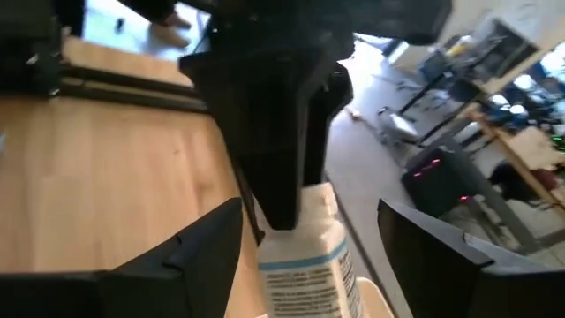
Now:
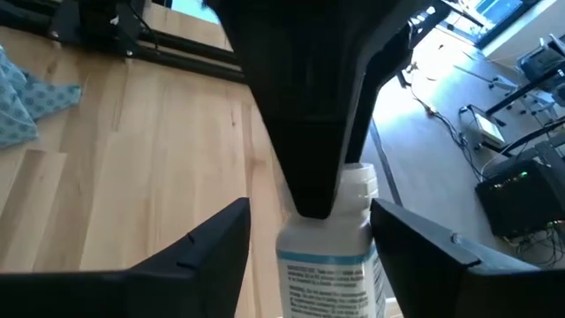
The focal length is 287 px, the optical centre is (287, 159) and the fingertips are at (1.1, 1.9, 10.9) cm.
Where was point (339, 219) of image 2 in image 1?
[305, 228]
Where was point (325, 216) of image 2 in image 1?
[292, 227]
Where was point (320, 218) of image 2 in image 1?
[289, 229]
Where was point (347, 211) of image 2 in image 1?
[311, 221]
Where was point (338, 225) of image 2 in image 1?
[305, 233]
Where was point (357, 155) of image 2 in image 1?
[318, 177]
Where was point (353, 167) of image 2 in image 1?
[313, 185]
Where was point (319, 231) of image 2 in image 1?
[290, 241]
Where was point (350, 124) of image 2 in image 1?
[302, 149]
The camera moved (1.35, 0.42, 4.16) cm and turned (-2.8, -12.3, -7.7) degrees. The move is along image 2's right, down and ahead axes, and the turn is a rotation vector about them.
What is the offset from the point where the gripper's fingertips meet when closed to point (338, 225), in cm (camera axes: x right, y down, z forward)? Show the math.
In image 1: (305, 233)
Lens distortion: too large to triangulate
Estimated depth ≈ 10.2 cm
Right of the camera = (x - centre x) × depth / focal length = (338 - 287) × 10.2 / 287 = 1.8 cm
Down from the camera = (y - centre y) × depth / focal length = (225 - 159) × 10.2 / 287 = 2.3 cm
Offset = (right, down, depth) - fingertips = (1.8, 2.3, 10.2) - (1.1, 1.9, 10.9) = (0.7, 0.4, -0.7) cm
Between the fingers? yes
